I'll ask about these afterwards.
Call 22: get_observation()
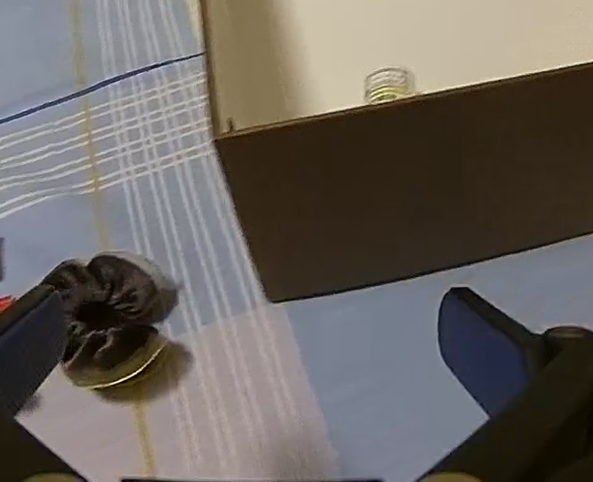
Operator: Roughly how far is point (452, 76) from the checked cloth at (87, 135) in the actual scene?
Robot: around 217 mm
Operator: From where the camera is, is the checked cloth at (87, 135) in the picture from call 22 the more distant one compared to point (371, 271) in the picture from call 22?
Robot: yes
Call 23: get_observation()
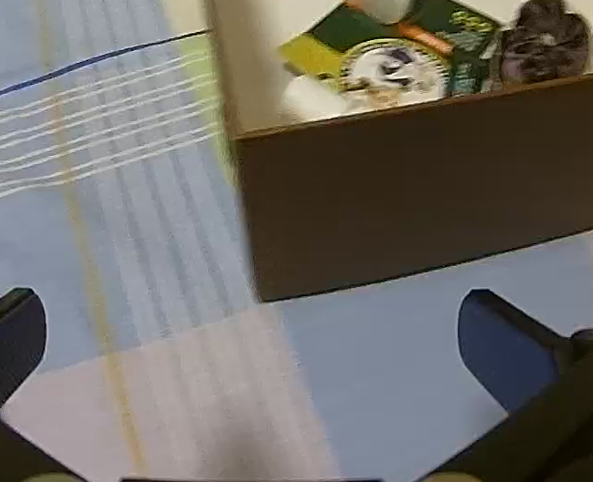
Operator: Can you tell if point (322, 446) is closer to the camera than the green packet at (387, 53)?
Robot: yes
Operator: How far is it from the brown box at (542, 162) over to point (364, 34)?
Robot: around 168 mm
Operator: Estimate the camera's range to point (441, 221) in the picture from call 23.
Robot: around 268 mm
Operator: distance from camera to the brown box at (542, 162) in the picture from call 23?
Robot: around 247 mm
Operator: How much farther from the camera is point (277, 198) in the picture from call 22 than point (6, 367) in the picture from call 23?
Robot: 124 mm
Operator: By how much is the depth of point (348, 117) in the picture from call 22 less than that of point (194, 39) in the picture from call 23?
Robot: 172 mm
